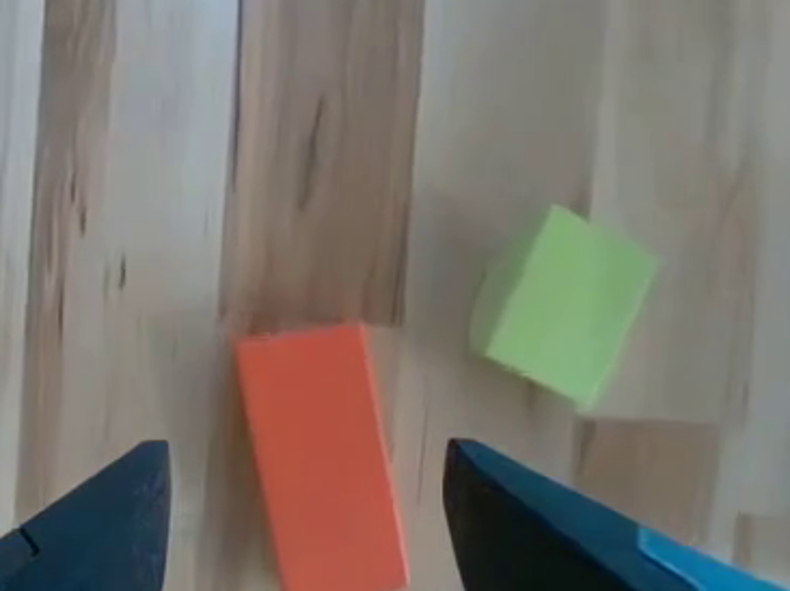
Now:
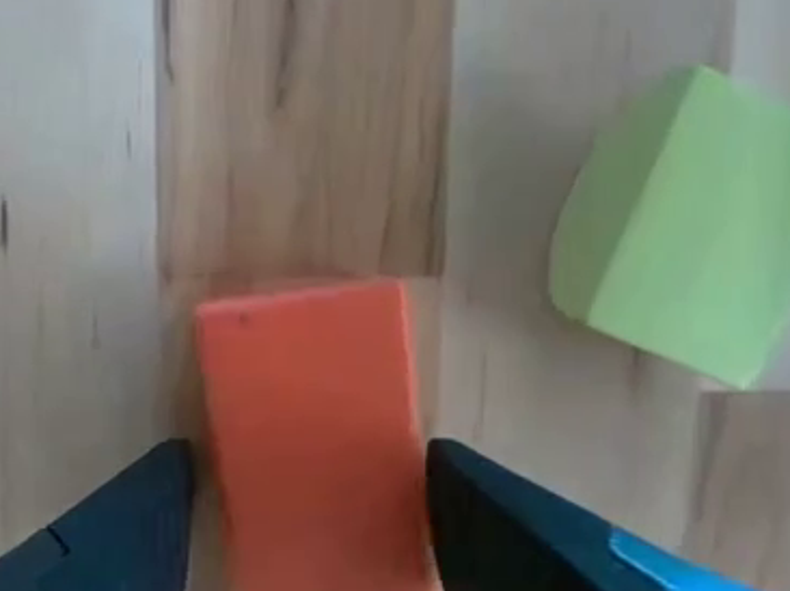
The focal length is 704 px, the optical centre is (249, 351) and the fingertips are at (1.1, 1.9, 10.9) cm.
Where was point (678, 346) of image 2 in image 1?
[543, 373]
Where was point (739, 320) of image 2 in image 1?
[584, 362]
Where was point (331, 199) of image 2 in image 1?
[332, 271]
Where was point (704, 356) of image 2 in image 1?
[563, 384]
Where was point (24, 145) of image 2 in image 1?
[140, 225]
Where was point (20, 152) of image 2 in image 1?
[137, 229]
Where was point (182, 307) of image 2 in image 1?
[230, 336]
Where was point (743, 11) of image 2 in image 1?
[595, 172]
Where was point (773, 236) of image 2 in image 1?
[603, 311]
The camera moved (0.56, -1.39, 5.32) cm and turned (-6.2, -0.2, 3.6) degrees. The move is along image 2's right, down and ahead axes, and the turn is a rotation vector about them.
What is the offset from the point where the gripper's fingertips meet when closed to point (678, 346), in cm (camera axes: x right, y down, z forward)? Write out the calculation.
Same point in image 1: (543, 373)
Lens distortion: small
With the camera's turn undone = (543, 373) rotated by (6.2, 0.2, -3.6) degrees = (545, 278)
Shift in x = 545 - 678 = -133 px
Pixels from centre = 545 - 249 = 296 px
Depth = (focal length × move right - pixels from centre × move ahead) / shift = (704 × 0.56 - 296 × 5.32) / (-133) = (394.24 - 1574.72) / (-133) = -1180.48 / (-133) = 8.9 cm
Right of the camera = (x - centre x) × depth / focal length = (678 - 249) × 8.9 / 704 = 5.4 cm
Down from the camera = (y - centre y) × depth / focal length = (346 - 351) × 8.9 / 704 = -0.1 cm
Offset = (right, down, depth) - fingertips = (5.4, -0.1, 8.9) - (1.1, 1.9, 10.9) = (4.3, -2.0, -2.0) cm
Between the fingers? no
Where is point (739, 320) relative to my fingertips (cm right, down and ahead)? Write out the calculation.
Same point in image 1: (584, 362)
Lens distortion: small
With the camera's turn undone = (584, 362) rotated by (6.2, 0.2, -3.6) degrees = (587, 264)
Shift in x = 587 - 739 = -152 px
Pixels from centre = 587 - 249 = 338 px
Depth = (focal length × move right - pixels from centre × move ahead) / shift = (704 × 0.56 - 338 × 5.32) / (-152) = (394.24 - 1798.16) / (-152) = -1403.92 / (-152) = 9.2 cm
Right of the camera = (x - centre x) × depth / focal length = (739 - 249) × 9.2 / 704 = 6.4 cm
Down from the camera = (y - centre y) × depth / focal length = (320 - 351) × 9.2 / 704 = -0.4 cm
Offset = (right, down, depth) - fingertips = (6.4, -0.4, 9.2) - (1.1, 1.9, 10.9) = (5.3, -2.3, -1.7) cm
Between the fingers? no
